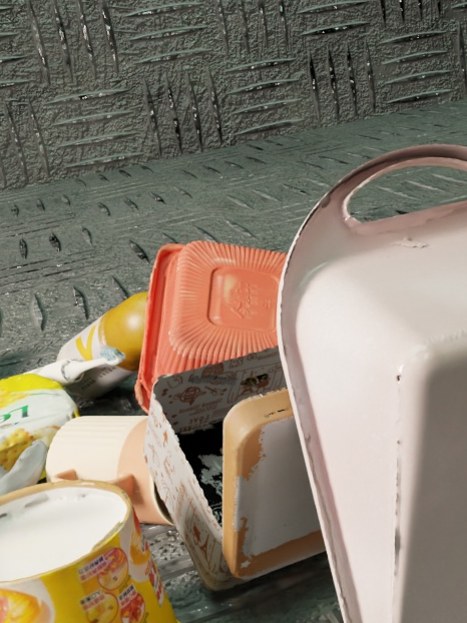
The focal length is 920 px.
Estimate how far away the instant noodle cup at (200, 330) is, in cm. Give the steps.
Opposite edges: (284, 253), (141, 407)
Actual span ≈ 18.5 cm
Apparent span = √((284 - 141)² + (407 - 253)²) = 210 px
Distance = focal length × actual span / apparent span = 920 × 18.5 / 210 = 81.0 cm
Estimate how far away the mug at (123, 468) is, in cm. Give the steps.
Opposite edges: (60, 428), (173, 523)
Actual span ≈ 11.2 cm
Apparent span = √((173 - 60)² + (523 - 428)²) = 148 px
Distance = focal length × actual span / apparent span = 920 × 11.2 / 148 = 69.6 cm
